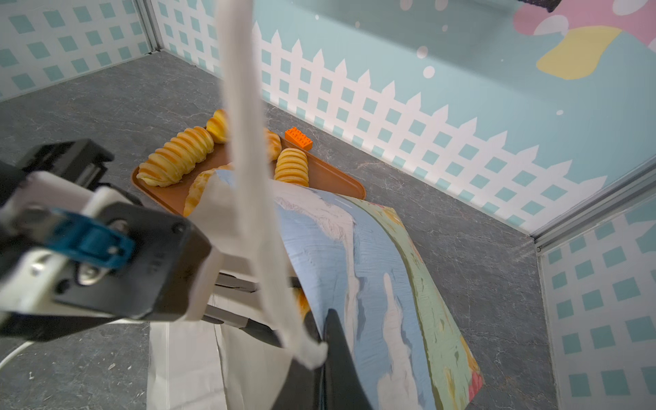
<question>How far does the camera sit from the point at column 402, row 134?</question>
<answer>From the viewpoint of this photo, the point at column 402, row 134 is 55.1cm away.</answer>
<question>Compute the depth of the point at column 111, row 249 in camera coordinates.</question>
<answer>The point at column 111, row 249 is at a depth of 7.9cm.</answer>
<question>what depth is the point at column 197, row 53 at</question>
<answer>The z-distance from the camera to the point at column 197, row 53 is 70.3cm.</answer>
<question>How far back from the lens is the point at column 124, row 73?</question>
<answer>The distance from the camera to the point at column 124, row 73 is 59.9cm.</answer>
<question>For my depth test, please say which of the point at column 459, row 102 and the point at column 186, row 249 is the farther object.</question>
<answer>For the point at column 459, row 102 versus the point at column 186, row 249, the deeper object is the point at column 459, row 102.</answer>
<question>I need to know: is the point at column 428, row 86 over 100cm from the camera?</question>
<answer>Nope.</answer>
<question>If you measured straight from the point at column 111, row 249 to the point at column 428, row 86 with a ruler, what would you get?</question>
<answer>distance from the point at column 111, row 249 to the point at column 428, row 86 is roughly 53.4cm</answer>
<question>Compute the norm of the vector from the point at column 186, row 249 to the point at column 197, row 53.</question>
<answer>Between the point at column 186, row 249 and the point at column 197, row 53, the distance is 82.0cm.</answer>
